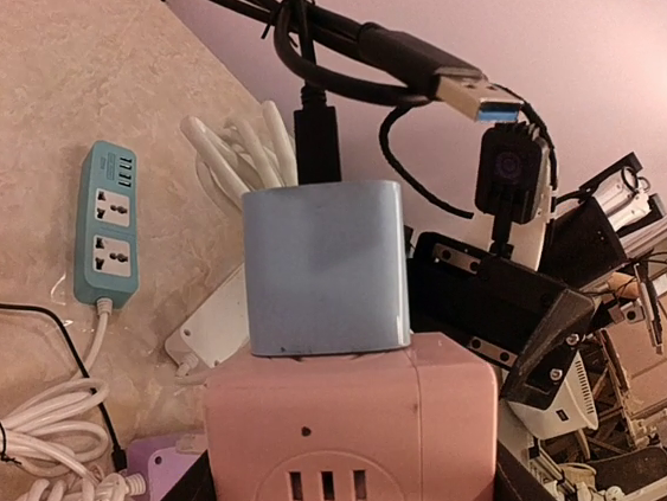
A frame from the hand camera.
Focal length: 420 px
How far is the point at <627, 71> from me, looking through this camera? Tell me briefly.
Roughly 57.3 cm from the viewpoint.

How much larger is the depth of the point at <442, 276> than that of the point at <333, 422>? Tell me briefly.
The gap is 16.6 cm.

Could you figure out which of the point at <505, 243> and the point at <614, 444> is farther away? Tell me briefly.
That would be the point at <614, 444>.

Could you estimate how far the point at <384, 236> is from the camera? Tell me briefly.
9.6 cm, roughly.

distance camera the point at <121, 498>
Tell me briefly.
About 19.2 cm.

